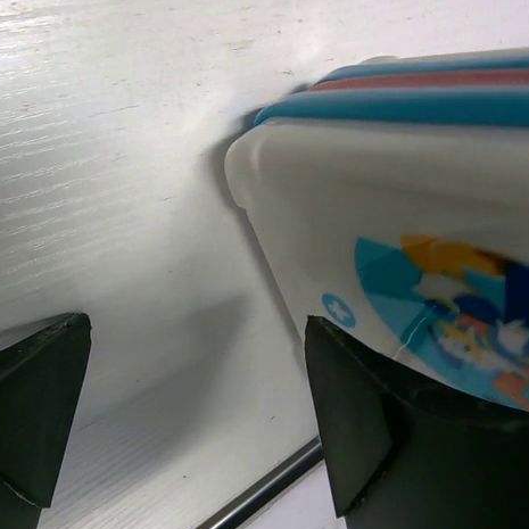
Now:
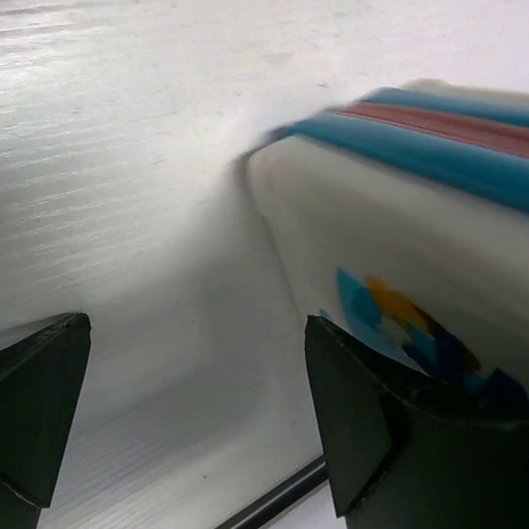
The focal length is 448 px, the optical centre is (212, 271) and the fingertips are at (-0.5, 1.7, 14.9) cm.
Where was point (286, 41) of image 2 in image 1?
[246, 27]
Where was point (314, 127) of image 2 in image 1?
[289, 106]
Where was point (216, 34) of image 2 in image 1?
[172, 22]
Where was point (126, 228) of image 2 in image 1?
[88, 229]
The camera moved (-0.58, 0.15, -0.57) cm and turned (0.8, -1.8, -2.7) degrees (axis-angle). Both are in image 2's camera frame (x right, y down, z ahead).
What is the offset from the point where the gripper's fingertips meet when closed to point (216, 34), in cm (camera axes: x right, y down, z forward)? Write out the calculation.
In image 1: (172, 22)
Lens distortion: small
Corrected for the turn = (172, 22) rotated by (-0.8, 1.8, 2.7) degrees = (198, 29)
Parallax in x = 198 − 216 = -18 px
Pixels from centre = 198 − 212 = -14 px
Depth = (focal length × move right − pixels from centre × move ahead) ÷ parallax = (448 × (-0.58) − (-14) × (-0.57)) ÷ (-18) = (-259.84 − 7.98) ÷ (-18) = -267.82 ÷ (-18) = 14.9 cm
Right of the camera = (x − centre x) × depth ÷ focal length = (216 − 212) × 14.9 ÷ 448 = 0.1 cm
Down from the camera = (y − centre y) × depth ÷ focal length = (34 − 271) × 14.9 ÷ 448 = -7.9 cm
From the fingertips = (right, down, depth) − fingertips = (0.1, -7.9, 14.9) − (-0.5, 1.7, 14.9) = (0.6, -9.6, 0.0) cm
Would the fingertips close on that exact spot? no
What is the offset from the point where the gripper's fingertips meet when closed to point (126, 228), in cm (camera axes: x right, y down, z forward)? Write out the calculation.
In image 1: (88, 229)
Lens distortion: small
Corrected for the turn = (88, 229) rotated by (-0.8, 1.8, 2.7) degrees = (105, 230)
Parallax in x = 105 − 126 = -21 px
Pixels from centre = 105 − 212 = -107 px
Depth = (focal length × move right − pixels from centre × move ahead) ÷ parallax = (448 × (-0.58) − (-107) × (-0.57)) ÷ (-21) = (-259.84 − 60.99) ÷ (-21) = -320.83 ÷ (-21) = 15.3 cm
Right of the camera = (x − centre x) × depth ÷ focal length = (126 − 212) × 15.3 ÷ 448 = -2.9 cm
Down from the camera = (y − centre y) × depth ÷ focal length = (228 − 271) × 15.3 ÷ 448 = -1.5 cm
From the fingertips = (right, down, depth) − fingertips = (-2.9, -1.5, 15.3) − (-0.5, 1.7, 14.9) = (-2.4, -3.2, 0.4) cm
Would the fingertips close on that exact spot? no
